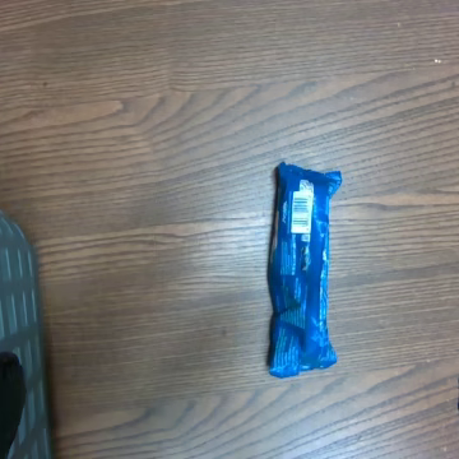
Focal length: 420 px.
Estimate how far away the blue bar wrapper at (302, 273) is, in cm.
37.6
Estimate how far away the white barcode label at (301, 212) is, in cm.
37.6
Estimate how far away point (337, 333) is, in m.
0.39
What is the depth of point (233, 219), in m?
0.39
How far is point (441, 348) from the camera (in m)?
0.40
